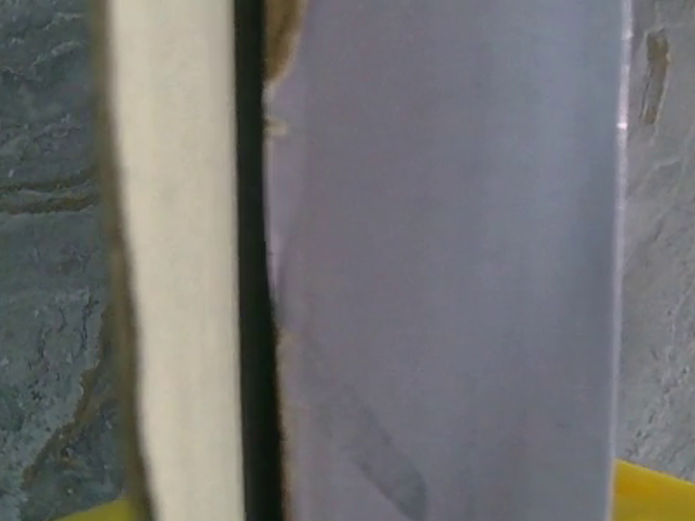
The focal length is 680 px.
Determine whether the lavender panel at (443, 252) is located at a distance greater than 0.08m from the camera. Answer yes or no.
no

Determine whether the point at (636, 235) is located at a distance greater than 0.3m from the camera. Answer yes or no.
no

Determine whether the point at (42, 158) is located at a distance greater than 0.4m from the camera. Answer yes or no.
no

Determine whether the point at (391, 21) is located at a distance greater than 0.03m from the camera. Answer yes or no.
yes

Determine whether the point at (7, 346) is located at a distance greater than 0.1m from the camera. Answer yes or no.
yes

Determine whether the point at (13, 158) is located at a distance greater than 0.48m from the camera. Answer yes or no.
no

